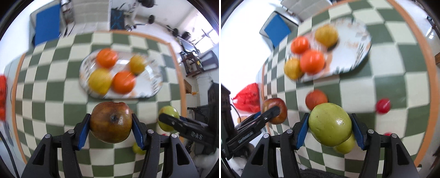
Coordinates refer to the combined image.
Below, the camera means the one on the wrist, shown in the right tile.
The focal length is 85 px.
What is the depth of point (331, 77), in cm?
21.4
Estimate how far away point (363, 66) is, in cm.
17.5
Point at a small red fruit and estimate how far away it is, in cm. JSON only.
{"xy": [383, 106], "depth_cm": 13.9}
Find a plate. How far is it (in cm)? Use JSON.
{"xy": [352, 55], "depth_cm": 17.5}
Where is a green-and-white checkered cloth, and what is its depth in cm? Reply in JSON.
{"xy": [392, 61], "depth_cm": 14.2}
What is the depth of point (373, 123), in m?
0.17
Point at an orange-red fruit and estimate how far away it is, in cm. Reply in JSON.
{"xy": [316, 98], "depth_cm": 18.3}
